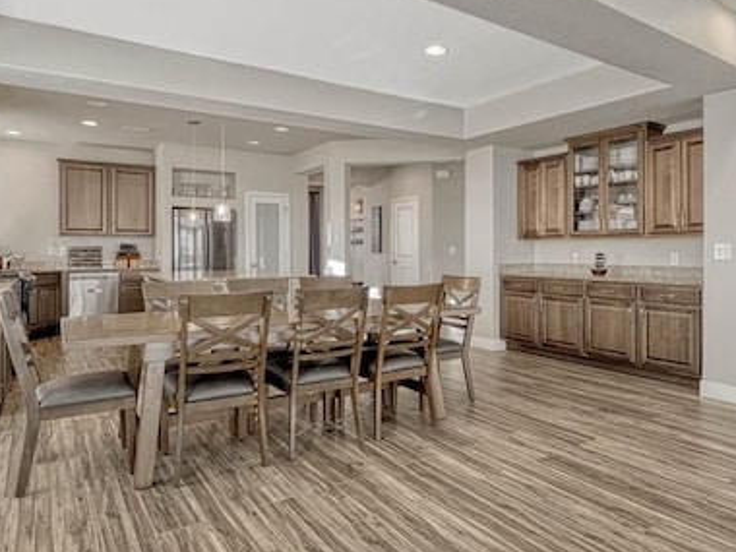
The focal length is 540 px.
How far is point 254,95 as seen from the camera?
15.8 feet

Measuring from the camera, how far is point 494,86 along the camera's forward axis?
5.28 metres

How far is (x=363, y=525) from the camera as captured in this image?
7.93 feet

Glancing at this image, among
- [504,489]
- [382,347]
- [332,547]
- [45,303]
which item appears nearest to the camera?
[332,547]

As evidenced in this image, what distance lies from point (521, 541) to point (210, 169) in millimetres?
7352

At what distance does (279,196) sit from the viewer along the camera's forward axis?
351 inches

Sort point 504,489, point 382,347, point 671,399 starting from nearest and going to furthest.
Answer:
1. point 504,489
2. point 382,347
3. point 671,399

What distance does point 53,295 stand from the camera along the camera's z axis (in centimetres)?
763

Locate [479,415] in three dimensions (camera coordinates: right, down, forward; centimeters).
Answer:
(83, 102, 394)

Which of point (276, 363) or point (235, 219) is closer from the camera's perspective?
point (276, 363)

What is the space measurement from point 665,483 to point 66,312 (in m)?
7.49

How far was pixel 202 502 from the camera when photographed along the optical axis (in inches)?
106

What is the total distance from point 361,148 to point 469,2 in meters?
4.87

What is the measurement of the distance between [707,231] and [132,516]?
4472 mm

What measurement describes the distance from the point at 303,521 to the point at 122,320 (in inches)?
64.9

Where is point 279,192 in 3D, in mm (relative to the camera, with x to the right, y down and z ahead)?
(-1390, -1366, 8895)

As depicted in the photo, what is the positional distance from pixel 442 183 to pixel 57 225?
591 cm

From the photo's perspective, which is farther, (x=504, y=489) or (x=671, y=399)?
(x=671, y=399)

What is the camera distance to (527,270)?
6674 mm

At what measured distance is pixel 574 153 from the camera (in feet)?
19.5

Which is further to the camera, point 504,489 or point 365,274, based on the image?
point 365,274

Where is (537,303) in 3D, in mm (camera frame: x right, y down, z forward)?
(1949, 303, 6027)

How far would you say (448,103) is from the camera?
5.95 m
